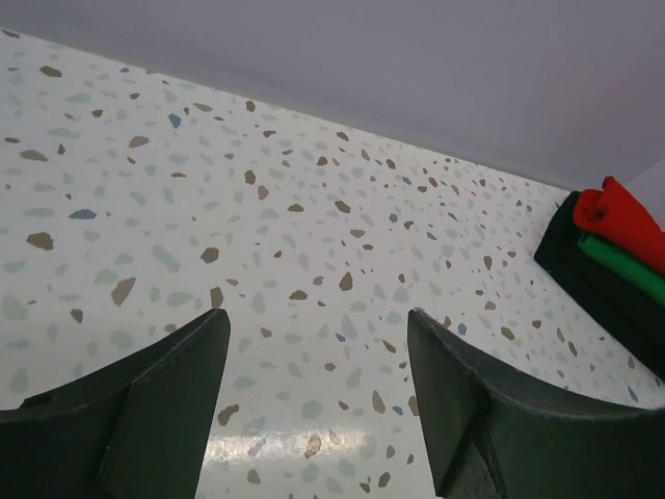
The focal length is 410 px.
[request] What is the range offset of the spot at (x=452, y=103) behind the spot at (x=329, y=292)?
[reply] 7.5 inches behind.
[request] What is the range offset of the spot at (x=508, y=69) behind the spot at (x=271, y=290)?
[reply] 6.9 inches behind.
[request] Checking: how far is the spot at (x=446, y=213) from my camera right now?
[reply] That's 22.2 inches.
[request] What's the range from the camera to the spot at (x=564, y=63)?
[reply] Close to 22.1 inches.
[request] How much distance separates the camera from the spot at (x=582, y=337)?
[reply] About 21.6 inches.
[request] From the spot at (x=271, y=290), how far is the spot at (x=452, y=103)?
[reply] 16.1 inches
